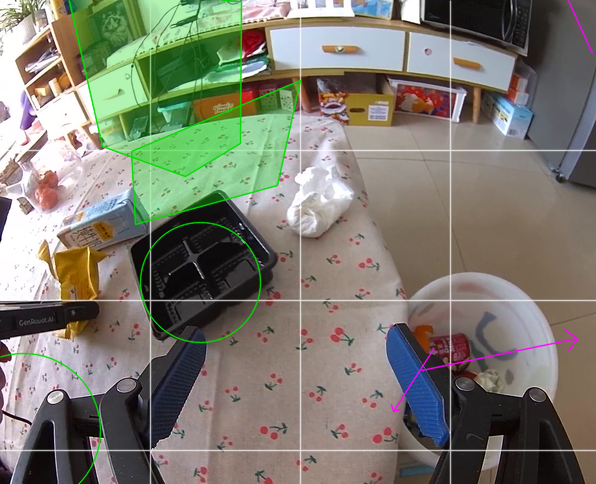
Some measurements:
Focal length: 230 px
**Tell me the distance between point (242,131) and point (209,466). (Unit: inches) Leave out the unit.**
16.4

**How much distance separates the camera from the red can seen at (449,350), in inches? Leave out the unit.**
10.8

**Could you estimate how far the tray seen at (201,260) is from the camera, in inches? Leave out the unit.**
9.0

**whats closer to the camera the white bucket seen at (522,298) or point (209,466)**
point (209,466)

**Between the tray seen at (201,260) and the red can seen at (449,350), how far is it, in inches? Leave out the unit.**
11.6

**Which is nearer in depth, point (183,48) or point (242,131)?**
point (242,131)

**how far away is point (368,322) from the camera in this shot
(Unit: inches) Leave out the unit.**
8.1

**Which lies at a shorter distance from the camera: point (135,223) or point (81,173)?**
point (135,223)

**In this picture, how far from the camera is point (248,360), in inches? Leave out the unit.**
7.6

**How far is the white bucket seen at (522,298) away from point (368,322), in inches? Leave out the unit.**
6.7

